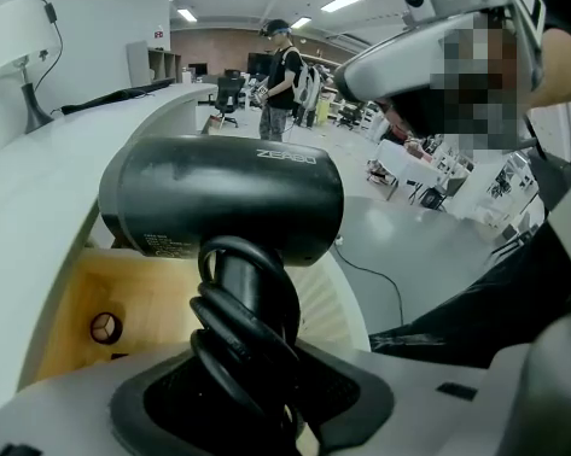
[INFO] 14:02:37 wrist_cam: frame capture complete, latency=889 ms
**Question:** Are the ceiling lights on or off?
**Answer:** They are on.

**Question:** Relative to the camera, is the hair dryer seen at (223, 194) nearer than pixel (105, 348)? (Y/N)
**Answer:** Y

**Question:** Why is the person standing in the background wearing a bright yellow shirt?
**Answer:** The person's shirt is black, not bright yellow.

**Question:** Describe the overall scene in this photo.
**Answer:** A gripper is close to a dark handheld appliance with its cord wound around the handle, beside a long white counter. Behind it is a bright indoor workspace with office chairs, desks and assorted equipment. A person in dark clothes and a cap stands in the background.

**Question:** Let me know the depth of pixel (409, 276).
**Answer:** 116.5cm

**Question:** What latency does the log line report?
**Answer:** The log line reports a latency of 889 ms.

